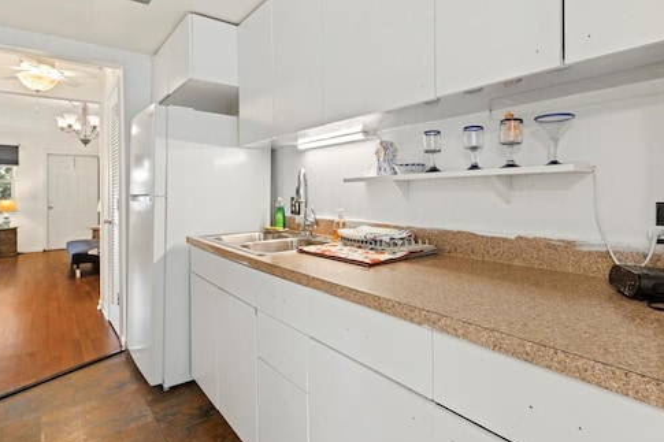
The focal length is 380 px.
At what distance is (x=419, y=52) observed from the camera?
122 cm

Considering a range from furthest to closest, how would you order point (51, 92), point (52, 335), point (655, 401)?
point (51, 92), point (52, 335), point (655, 401)

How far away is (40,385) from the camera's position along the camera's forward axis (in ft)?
8.05

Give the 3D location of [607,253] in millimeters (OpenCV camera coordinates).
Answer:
(825, 94, 1137)

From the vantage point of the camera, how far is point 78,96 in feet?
13.2

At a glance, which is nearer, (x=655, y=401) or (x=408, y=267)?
(x=655, y=401)

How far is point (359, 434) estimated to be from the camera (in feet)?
3.65

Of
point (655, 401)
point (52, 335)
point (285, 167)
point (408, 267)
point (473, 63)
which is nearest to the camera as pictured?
point (655, 401)

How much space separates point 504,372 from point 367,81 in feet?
3.55

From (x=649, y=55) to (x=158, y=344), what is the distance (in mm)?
2566

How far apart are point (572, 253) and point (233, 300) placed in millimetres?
1363

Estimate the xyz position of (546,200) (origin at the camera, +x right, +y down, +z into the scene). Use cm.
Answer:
(72, -7, 127)

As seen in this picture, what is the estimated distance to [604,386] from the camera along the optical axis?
1.98 feet

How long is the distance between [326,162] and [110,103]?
234 centimetres

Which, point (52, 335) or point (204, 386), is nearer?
point (204, 386)

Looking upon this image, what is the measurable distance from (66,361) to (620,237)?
3305mm

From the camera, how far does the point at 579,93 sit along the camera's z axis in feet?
3.77

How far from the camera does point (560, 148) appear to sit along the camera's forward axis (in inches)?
48.1

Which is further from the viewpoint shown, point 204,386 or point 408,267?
point 204,386

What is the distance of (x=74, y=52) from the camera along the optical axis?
2.62 metres

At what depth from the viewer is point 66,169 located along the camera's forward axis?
8.02m

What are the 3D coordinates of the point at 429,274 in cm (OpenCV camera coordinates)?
(31, 17, 123)

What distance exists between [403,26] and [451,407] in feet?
3.76
